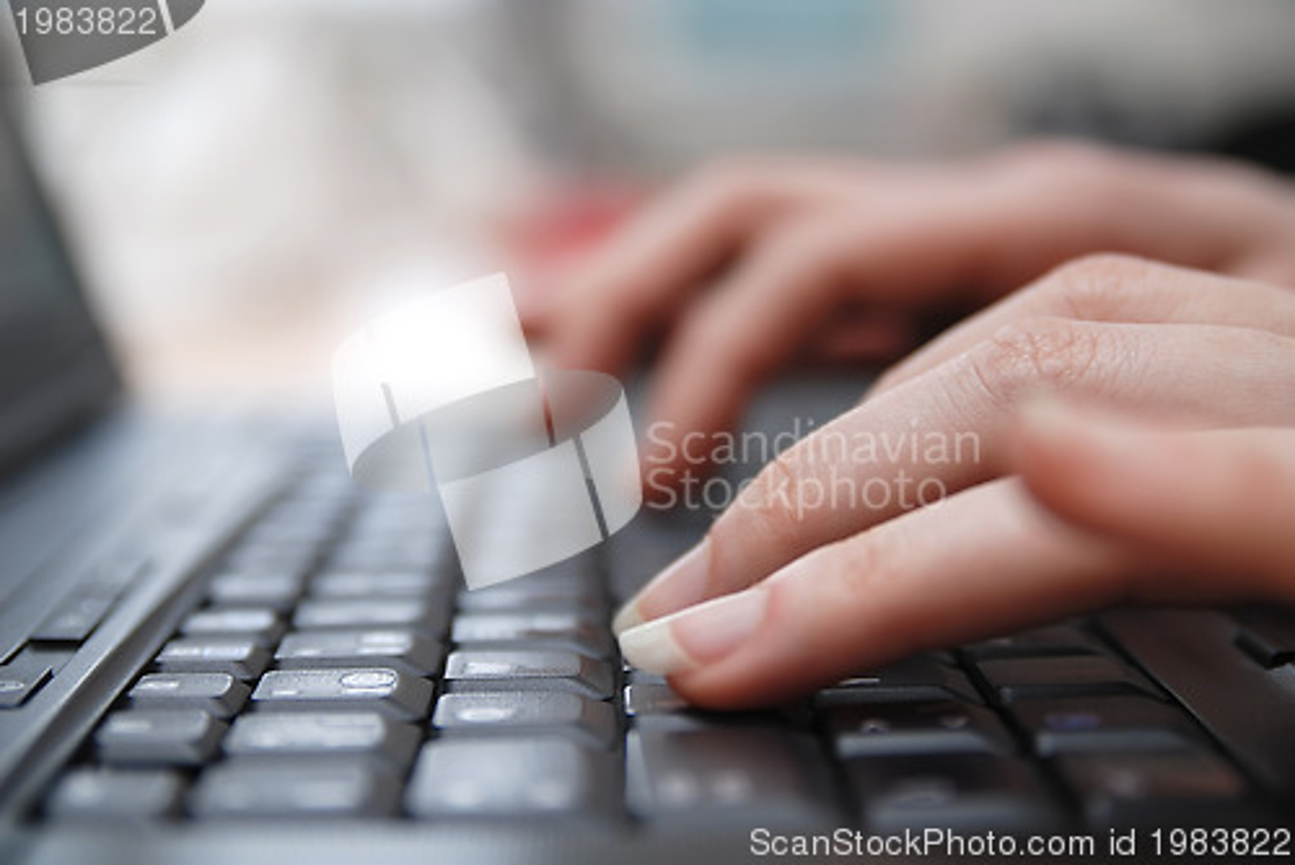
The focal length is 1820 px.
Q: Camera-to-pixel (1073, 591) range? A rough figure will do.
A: roughly 0.16 metres
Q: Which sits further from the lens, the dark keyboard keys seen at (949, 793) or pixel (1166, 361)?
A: pixel (1166, 361)
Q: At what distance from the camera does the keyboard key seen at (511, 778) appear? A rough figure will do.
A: roughly 0.15 metres
